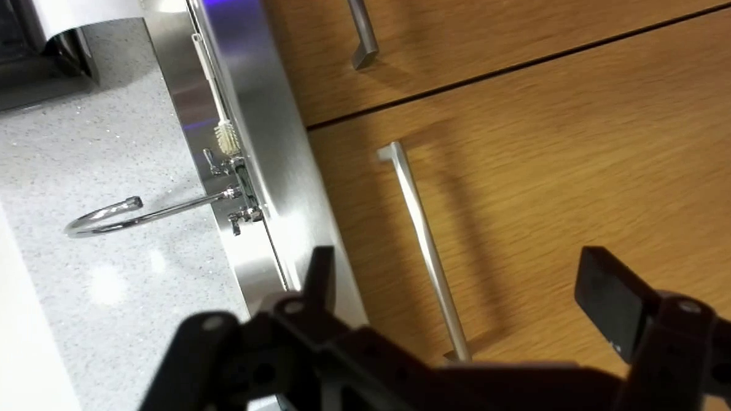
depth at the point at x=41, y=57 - 75.4 centimetres
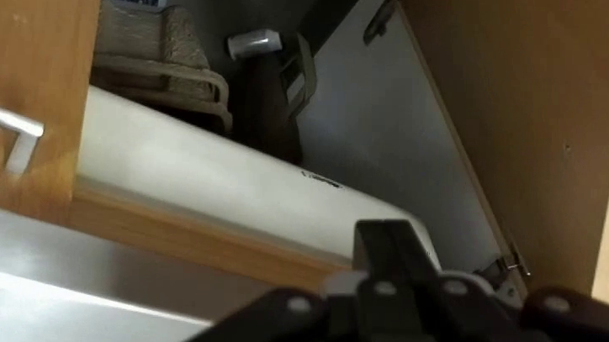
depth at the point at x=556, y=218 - 44.6 centimetres
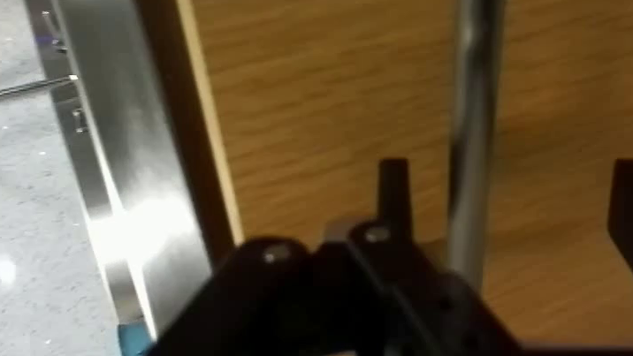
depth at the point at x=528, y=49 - 15.4 centimetres
